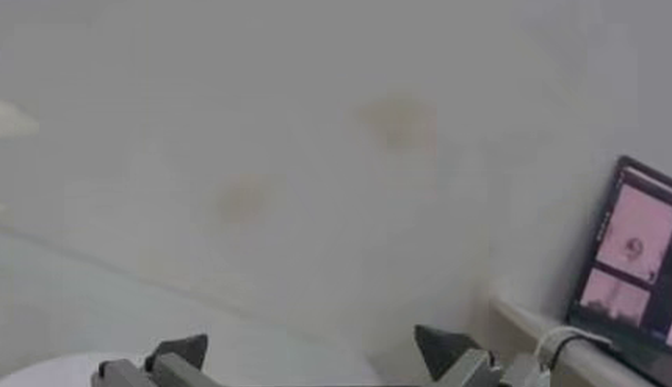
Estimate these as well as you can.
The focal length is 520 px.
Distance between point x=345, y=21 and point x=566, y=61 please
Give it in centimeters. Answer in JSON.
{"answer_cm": 31.2}

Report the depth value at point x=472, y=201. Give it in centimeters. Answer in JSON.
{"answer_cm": 73.3}

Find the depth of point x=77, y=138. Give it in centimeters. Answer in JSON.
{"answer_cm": 60.2}

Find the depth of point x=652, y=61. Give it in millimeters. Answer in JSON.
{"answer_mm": 767}

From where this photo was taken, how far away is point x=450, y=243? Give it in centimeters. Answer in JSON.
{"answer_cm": 73.4}

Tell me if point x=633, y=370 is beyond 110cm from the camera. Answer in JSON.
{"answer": false}

